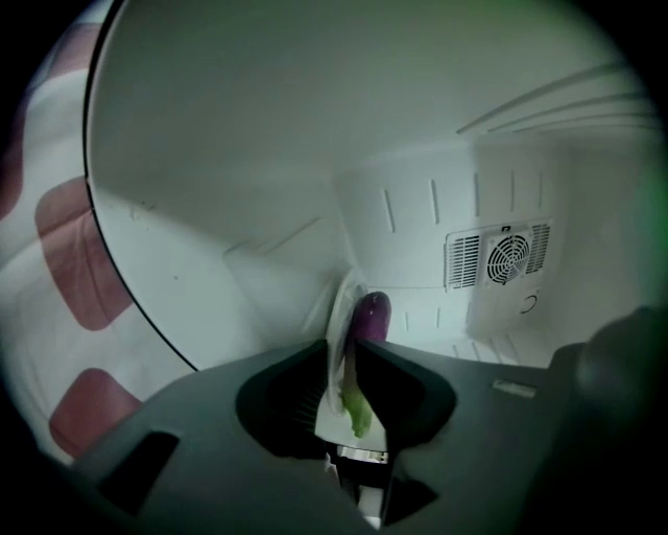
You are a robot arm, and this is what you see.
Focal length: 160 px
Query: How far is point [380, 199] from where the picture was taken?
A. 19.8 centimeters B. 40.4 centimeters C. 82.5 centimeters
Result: A
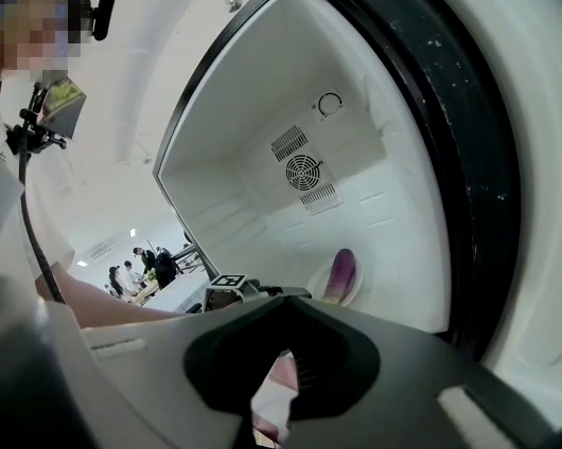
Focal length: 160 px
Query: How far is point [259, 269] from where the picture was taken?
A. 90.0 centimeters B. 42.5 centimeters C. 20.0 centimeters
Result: B
